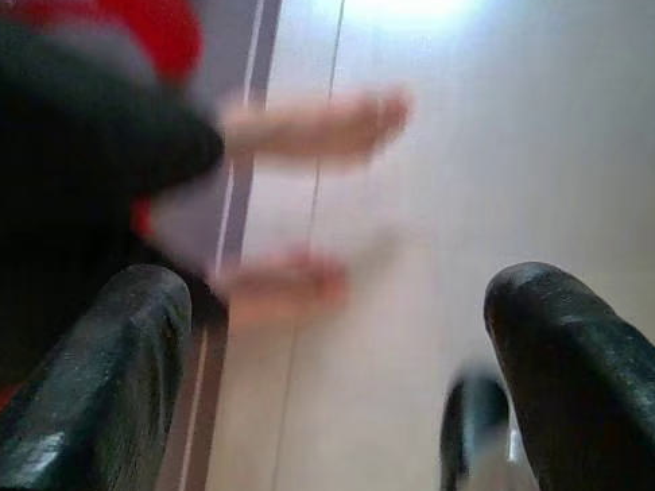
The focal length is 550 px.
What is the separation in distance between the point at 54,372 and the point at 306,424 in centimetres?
59.9

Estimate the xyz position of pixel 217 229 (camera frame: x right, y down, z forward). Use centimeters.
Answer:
(-14.1, -2.0, 69.7)

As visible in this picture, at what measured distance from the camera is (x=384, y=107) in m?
0.568

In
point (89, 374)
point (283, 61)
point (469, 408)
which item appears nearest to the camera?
point (89, 374)

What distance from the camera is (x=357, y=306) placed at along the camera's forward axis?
0.653 m

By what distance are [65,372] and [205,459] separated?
0.630 m

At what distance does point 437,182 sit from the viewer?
680 mm

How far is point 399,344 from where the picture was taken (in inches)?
25.14

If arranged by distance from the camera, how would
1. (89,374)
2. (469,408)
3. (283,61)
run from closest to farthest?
(89,374) → (469,408) → (283,61)

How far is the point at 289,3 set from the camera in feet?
2.539

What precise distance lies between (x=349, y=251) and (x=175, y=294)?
58.0cm

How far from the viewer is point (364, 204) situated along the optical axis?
683 millimetres

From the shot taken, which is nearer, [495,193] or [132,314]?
[132,314]

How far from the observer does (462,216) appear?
0.666 m

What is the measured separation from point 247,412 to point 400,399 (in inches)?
7.13

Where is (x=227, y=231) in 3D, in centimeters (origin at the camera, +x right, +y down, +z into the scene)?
(-12.8, -1.8, 69.6)

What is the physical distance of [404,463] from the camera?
607 millimetres

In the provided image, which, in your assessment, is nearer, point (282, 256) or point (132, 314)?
point (132, 314)

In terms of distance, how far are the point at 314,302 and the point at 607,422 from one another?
58.1 centimetres

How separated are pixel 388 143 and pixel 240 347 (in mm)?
313

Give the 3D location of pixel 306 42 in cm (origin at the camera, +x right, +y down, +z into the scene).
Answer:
(-2.9, -27.5, 75.4)

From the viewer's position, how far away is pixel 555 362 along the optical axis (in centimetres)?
7.8
